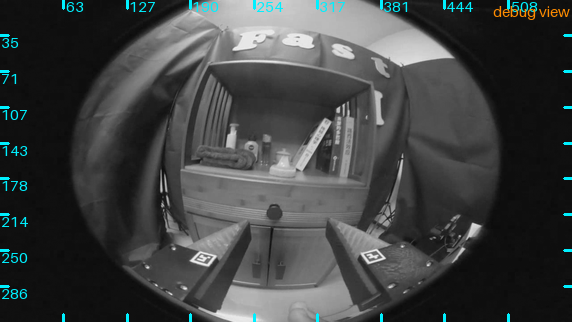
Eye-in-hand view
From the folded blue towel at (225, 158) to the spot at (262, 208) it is 8 inches.
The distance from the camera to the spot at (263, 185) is 14 inches.
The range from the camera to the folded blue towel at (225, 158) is 16 inches.
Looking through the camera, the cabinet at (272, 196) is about 14 inches away.
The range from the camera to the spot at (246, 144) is 25 inches.
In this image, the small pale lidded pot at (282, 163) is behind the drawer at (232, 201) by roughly 2 inches.
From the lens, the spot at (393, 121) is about 32 inches away.
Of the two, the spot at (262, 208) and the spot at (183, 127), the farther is the spot at (183, 127).
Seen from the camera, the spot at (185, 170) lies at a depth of 13 inches.
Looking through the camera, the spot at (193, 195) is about 13 inches away.
